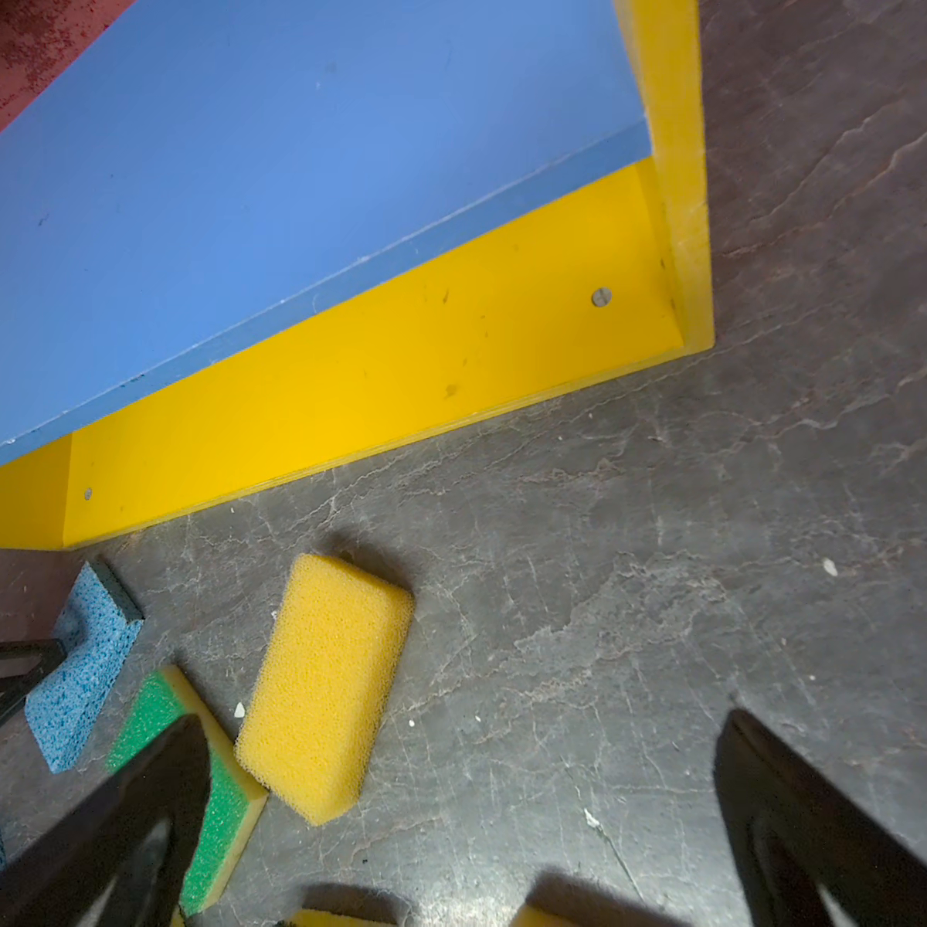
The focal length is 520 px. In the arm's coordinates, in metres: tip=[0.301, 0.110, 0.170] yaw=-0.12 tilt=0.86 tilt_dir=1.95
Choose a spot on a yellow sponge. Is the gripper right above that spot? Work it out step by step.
Yellow sponge: pixel (306, 738)
Spot straight below the gripper: (633, 668)
Gap right in the picture ≈ -0.160 m
Gap up in the picture ≈ -0.037 m
Picture right, in the arm's axes = (cos(yaw), sin(yaw)) = (cos(-0.12), sin(-0.12)) = (0.993, -0.120)
Picture up, in the arm's axes = (-sin(yaw), cos(yaw)) = (0.120, 0.993)
Move = gap right · picture right + gap up · picture up = -0.160 · (0.993, -0.120) + (-0.037) · (0.120, 0.993) = (-0.163, -0.018) m
Goal = tip + move = (0.301, 0.110) + (-0.163, -0.018) = (0.138, 0.092) m
Distance to move = √((-0.163)² + (-0.018)²) = 0.164 m
Lined up (within 0.02 m)? 0.164 ≥ 0.02, so no
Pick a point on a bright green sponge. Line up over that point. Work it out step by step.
Bright green sponge: pixel (167, 700)
Spot straight below the gripper: (633, 668)
Gap right in the picture ≈ -0.280 m
Gap up in the picture ≈ -0.030 m
Picture right, in the arm's axes = (cos(yaw), sin(yaw)) = (cos(-0.12), sin(-0.12)) = (0.993, -0.120)
Picture up, in the arm's axes = (-sin(yaw), cos(yaw)) = (0.120, 0.993)
Move = gap right · picture right + gap up · picture up = -0.280 · (0.993, -0.120) + (-0.030) · (0.120, 0.993) = (-0.282, 0.004) m
Goal = tip + move = (0.301, 0.110) + (-0.282, 0.004) = (0.019, 0.114) m
Distance to move = √((-0.282)² + 0.004²) = 0.282 m
Already lined up (within 0.02 m)? 0.282 ≥ 0.02, so no
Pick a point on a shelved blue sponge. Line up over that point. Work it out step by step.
Shelved blue sponge: pixel (100, 623)
Spot straight below the gripper: (633, 668)
Gap right in the picture ≈ -0.373 m
Gap up in the picture ≈ 0.011 m
Picture right, in the arm's axes = (cos(yaw), sin(yaw)) = (cos(-0.12), sin(-0.12)) = (0.993, -0.120)
Picture up, in the arm's axes = (-sin(yaw), cos(yaw)) = (0.120, 0.993)
Move = gap right · picture right + gap up · picture up = -0.373 · (0.993, -0.120) + 0.011 · (0.120, 0.993) = (-0.369, 0.056) m
Goal = tip + move = (0.301, 0.110) + (-0.369, 0.056) = (-0.068, 0.166) m
Distance to move = √((-0.369)² + 0.056²) = 0.373 m
Already lined up (within 0.02 m)? 0.373 ≥ 0.02, so no
